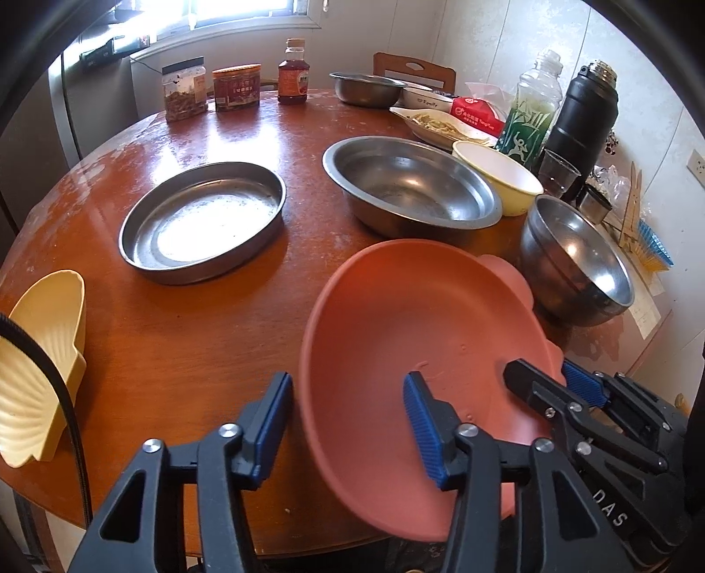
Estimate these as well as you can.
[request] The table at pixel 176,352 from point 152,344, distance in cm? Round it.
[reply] My estimate is 2 centimetres.
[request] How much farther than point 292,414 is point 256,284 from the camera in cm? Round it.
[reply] Roughly 4 centimetres.
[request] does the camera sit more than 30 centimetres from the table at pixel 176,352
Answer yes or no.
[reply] no
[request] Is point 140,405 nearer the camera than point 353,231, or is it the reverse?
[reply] Point 140,405.
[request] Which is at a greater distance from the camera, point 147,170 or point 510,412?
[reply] Looks like point 147,170.
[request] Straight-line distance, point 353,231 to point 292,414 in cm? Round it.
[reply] The distance is about 14 centimetres.
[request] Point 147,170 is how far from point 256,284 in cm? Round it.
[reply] 28 centimetres or so.
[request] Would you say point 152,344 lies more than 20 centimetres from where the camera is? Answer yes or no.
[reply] no
